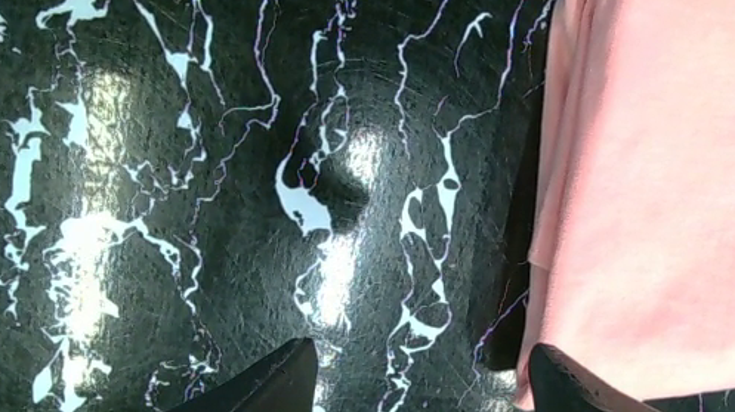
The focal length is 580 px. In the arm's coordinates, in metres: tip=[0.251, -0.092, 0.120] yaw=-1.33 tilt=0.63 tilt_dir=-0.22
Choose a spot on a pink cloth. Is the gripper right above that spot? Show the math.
Pink cloth: pixel (717, 238)
Going straight down, the gripper lands at: (345, 253)
Error right in the picture: about 0.164 m
Error up in the picture: about 0.006 m
Picture right, in the arm's axes = (cos(yaw), sin(yaw)) = (cos(-1.33), sin(-1.33)) = (0.238, -0.971)
Picture up, in the arm's axes = (-sin(yaw), cos(yaw)) = (0.971, 0.238)
Move = error right * picture right + error up * picture up = 0.164 * (0.238, -0.971) + 0.006 * (0.971, 0.238) = (0.045, -0.158) m
Goal = tip + move = (0.251, -0.092) + (0.045, -0.158) = (0.296, -0.250) m
Distance to move = sqrt(0.045^2 + (-0.158)^2) = 0.164 m
Lined up (within 0.02 m)? 0.164 >= 0.02, so no
